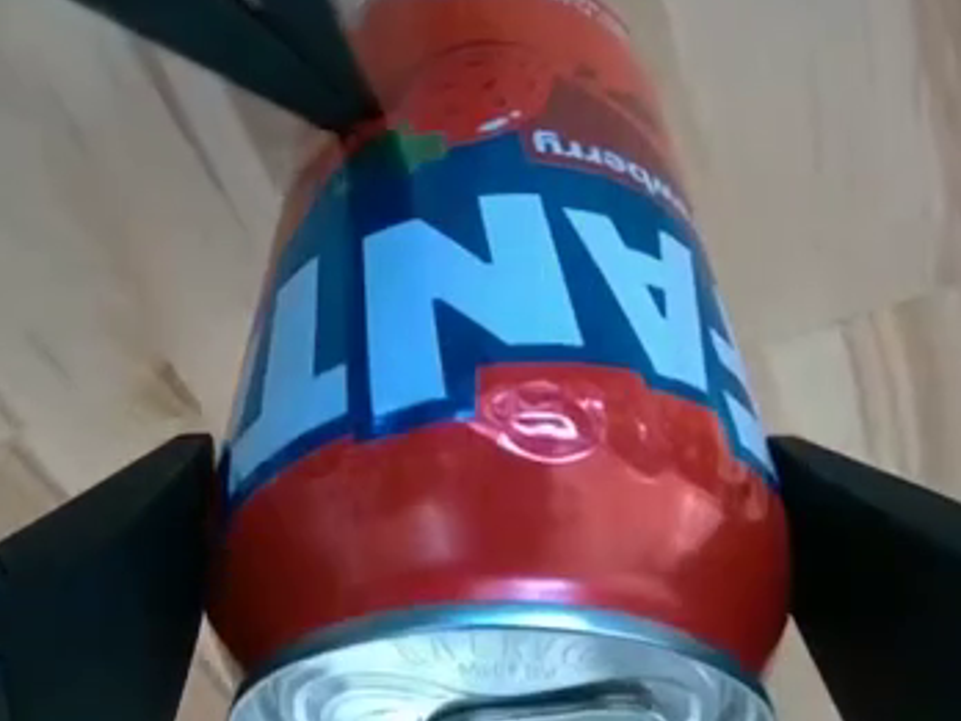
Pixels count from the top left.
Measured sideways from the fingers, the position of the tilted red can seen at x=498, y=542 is 0.4 centimeters to the left.
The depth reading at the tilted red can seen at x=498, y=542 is 7.5 centimeters.
